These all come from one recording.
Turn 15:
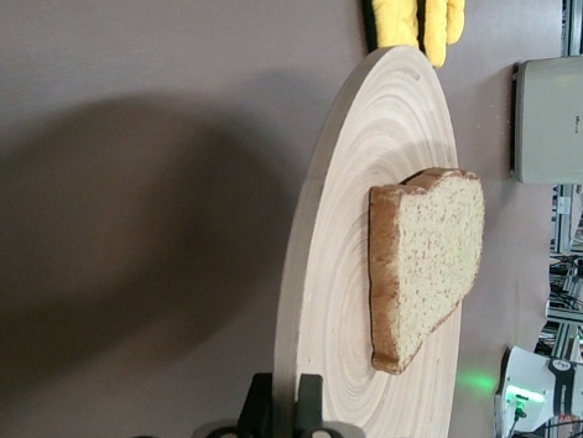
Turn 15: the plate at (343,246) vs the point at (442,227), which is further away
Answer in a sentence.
That would be the point at (442,227).

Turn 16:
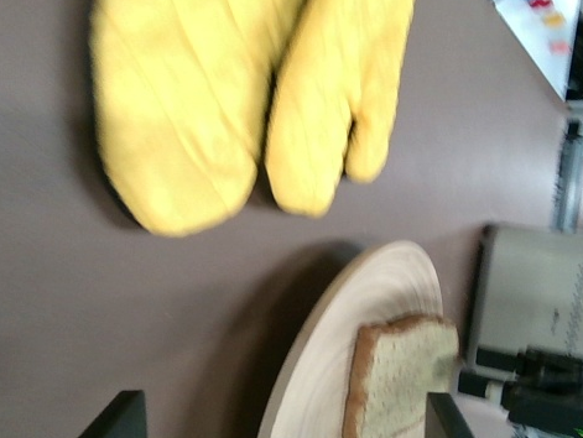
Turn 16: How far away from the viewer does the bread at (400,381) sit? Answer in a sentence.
The bread at (400,381) sits about 39 centimetres away.

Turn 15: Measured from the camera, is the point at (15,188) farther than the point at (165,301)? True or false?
false

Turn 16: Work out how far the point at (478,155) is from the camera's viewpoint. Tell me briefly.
Roughly 64 centimetres.

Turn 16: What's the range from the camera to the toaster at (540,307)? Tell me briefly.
63 centimetres or so.

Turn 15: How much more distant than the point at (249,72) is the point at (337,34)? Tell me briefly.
Something like 8 centimetres.

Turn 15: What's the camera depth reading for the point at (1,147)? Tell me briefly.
20 centimetres, roughly.

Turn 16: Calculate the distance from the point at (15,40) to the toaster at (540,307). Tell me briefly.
Approximately 65 centimetres.

